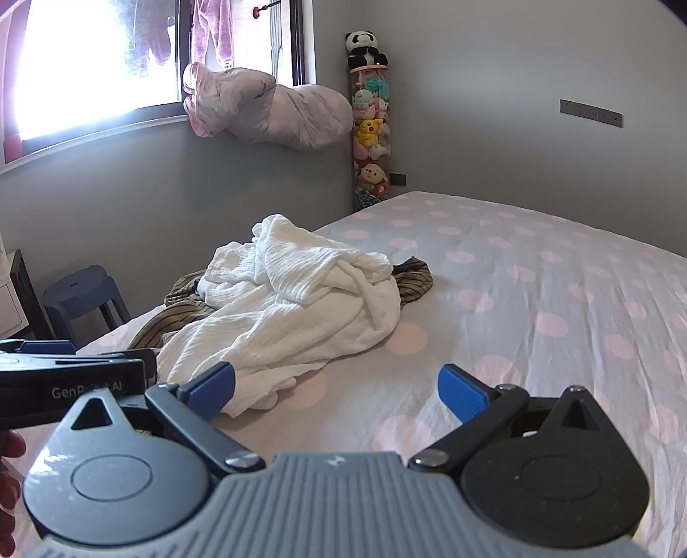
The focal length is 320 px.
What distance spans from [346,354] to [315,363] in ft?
0.149

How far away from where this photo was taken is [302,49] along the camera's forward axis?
65.67 inches

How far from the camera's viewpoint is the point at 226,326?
409 mm

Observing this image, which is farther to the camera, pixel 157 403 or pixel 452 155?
pixel 452 155

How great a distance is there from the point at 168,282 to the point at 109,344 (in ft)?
3.260

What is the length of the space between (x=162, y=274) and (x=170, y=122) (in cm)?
70.0

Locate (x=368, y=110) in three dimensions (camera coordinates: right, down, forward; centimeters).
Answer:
(20.5, -116.9, 192.5)

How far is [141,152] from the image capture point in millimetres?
1084

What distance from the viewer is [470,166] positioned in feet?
6.118

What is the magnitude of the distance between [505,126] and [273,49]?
1.663m

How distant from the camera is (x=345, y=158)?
84.38 inches

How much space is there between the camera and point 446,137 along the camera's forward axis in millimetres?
1883

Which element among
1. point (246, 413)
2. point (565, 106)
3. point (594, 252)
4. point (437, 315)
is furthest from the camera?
point (565, 106)

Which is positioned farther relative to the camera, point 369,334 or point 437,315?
point 437,315

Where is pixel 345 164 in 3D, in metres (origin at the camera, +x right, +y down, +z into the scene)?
(0.049, -0.855, 2.163)

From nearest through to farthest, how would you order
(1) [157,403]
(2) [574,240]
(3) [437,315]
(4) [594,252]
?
(1) [157,403] < (3) [437,315] < (4) [594,252] < (2) [574,240]

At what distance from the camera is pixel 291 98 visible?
154.1cm

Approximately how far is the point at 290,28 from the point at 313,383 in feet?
7.120

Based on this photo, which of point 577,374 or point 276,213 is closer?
point 577,374

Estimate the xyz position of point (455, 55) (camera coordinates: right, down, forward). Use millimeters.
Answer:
(760, -1487, 1582)

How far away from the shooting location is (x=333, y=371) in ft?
1.342

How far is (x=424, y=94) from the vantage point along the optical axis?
6.013ft

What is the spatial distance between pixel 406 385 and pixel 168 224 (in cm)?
131.8
